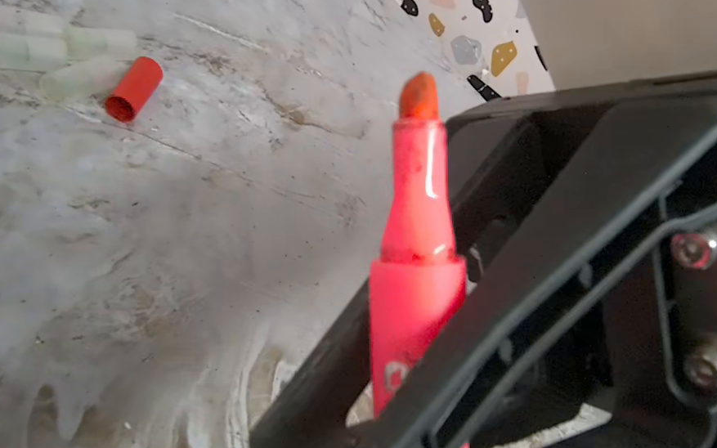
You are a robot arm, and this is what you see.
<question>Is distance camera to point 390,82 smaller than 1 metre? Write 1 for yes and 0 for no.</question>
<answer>1</answer>
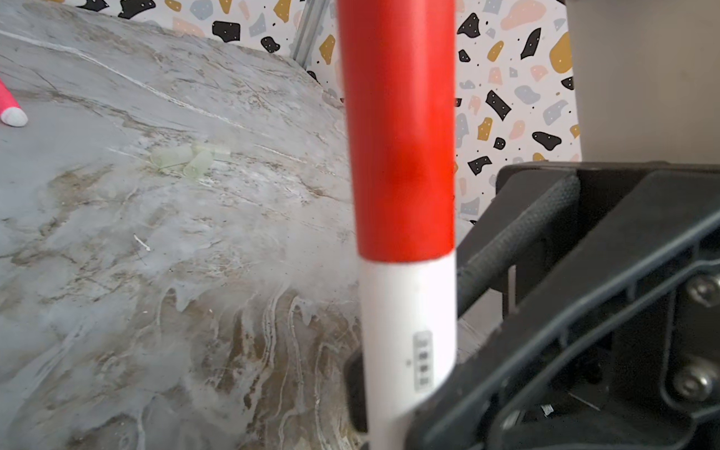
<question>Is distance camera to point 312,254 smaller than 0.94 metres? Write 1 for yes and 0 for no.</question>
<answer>1</answer>
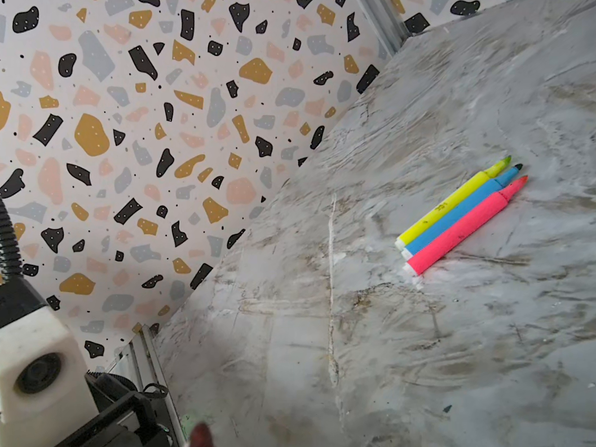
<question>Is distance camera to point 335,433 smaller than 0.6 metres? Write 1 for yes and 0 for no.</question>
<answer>1</answer>
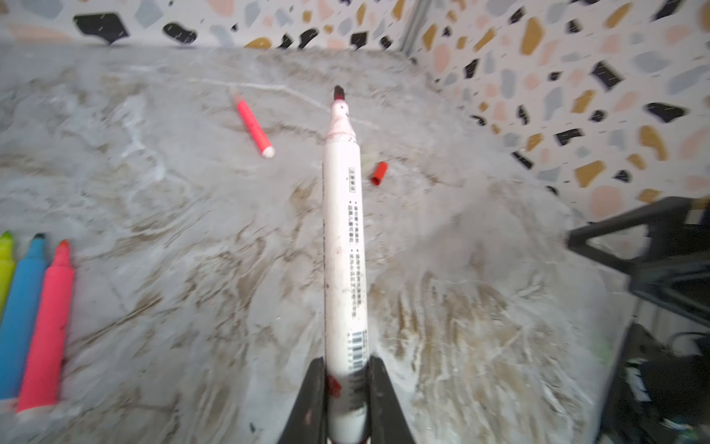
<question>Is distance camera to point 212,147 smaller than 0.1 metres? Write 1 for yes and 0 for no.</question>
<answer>0</answer>
